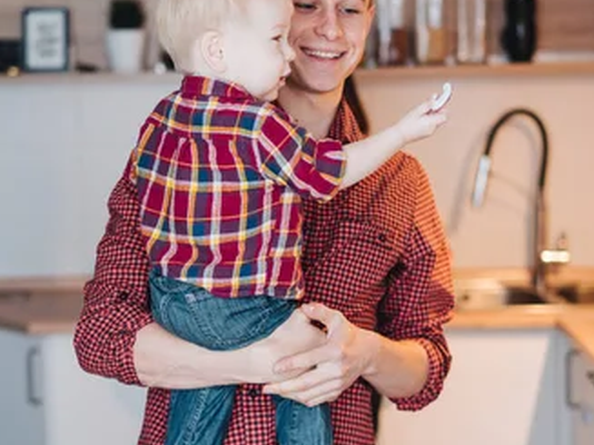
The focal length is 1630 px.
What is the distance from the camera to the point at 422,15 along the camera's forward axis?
439 cm

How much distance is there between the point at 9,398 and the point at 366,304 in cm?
210

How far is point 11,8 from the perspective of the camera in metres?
4.55

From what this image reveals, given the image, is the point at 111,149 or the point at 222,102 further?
the point at 111,149

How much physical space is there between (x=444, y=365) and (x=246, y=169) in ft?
1.33

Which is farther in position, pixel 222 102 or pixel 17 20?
pixel 17 20

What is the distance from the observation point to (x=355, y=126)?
2.23m

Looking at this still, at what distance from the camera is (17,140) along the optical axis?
4520mm

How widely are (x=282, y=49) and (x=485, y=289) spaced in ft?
8.23

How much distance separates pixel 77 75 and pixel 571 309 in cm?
148

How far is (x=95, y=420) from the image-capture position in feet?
12.8

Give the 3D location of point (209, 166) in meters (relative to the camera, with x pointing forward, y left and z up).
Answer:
(1.97, 0.11, 0.07)

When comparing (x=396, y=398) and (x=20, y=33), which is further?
(x=20, y=33)

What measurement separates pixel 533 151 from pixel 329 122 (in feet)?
7.75

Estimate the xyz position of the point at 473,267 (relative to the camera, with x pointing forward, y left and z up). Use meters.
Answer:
(4.50, -0.49, -0.13)

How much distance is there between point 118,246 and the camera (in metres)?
2.08

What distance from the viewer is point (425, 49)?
4.37 m

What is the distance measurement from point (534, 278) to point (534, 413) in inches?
26.3

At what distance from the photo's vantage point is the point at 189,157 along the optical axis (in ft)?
6.48

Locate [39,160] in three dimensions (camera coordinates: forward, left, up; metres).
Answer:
(4.52, 0.72, 0.17)

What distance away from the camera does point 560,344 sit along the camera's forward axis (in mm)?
3822
